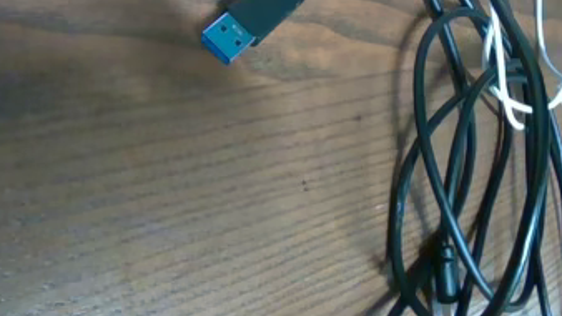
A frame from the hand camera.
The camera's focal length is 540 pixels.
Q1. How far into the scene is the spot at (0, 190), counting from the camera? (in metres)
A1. The spot at (0, 190) sits about 0.132 m away.

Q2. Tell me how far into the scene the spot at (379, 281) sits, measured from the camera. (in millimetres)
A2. Around 207 mm.

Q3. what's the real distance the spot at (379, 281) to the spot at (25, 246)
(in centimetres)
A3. approx 12.5 cm

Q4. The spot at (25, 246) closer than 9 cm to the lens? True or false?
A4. False

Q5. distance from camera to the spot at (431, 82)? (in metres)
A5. Around 0.242 m.

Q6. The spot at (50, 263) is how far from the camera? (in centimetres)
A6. Depth: 13.7 cm.

